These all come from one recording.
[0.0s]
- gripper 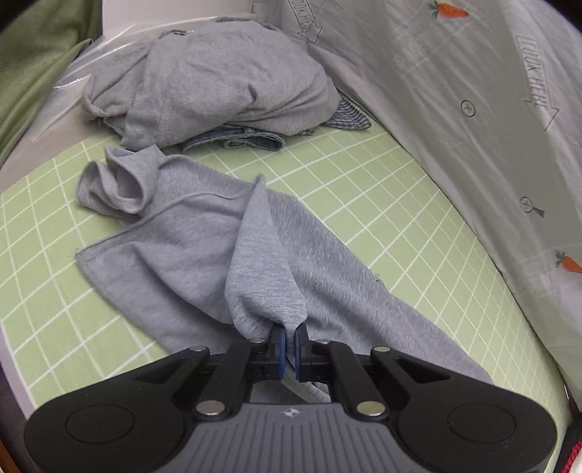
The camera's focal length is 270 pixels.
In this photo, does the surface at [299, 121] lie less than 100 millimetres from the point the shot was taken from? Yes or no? No.
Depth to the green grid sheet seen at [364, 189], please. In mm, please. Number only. 367
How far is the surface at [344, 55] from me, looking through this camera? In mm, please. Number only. 438
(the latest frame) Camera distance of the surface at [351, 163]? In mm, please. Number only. 386
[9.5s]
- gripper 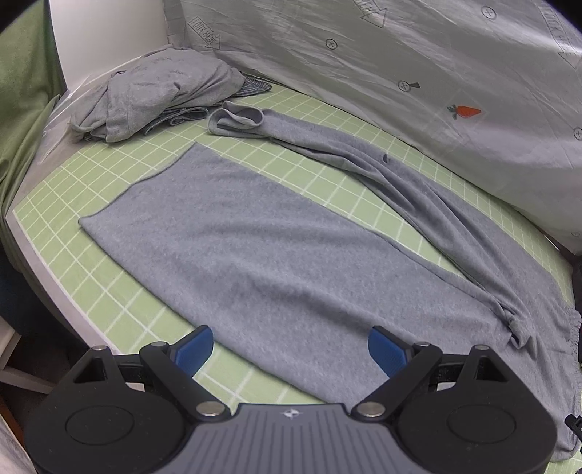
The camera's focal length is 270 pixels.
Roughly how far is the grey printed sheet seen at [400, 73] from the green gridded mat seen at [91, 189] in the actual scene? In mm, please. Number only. 632
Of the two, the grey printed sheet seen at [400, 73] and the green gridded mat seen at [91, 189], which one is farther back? grey printed sheet
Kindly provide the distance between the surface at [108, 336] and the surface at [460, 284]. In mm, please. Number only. 463
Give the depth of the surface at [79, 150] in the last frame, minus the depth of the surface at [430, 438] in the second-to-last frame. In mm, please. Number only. 351
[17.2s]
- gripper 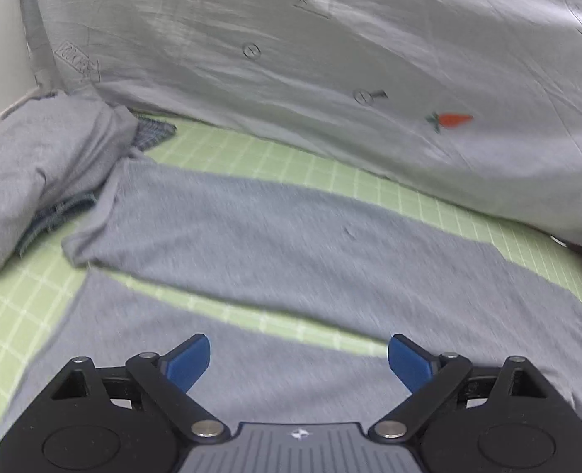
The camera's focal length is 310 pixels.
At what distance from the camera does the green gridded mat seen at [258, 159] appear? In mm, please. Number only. 447
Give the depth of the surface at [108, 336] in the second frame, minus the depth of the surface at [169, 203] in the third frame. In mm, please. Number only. -119
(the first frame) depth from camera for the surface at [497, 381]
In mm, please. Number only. 299
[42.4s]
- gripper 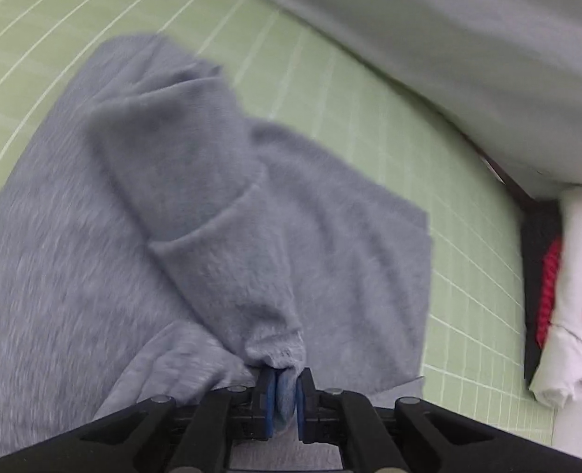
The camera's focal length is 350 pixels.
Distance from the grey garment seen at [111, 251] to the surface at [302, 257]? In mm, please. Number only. 116
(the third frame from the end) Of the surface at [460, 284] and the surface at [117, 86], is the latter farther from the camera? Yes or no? Yes.
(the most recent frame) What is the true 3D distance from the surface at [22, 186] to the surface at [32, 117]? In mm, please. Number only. 67
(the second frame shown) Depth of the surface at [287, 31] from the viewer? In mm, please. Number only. 480
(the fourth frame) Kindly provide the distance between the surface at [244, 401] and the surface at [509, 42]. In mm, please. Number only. 374
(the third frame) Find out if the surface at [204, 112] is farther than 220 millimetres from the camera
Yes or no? Yes.
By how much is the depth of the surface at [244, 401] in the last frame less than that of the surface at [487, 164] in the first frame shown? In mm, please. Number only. 252
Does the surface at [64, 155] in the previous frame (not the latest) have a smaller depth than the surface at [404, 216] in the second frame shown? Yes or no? Yes.
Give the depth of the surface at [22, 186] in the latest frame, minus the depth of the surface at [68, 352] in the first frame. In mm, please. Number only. -38
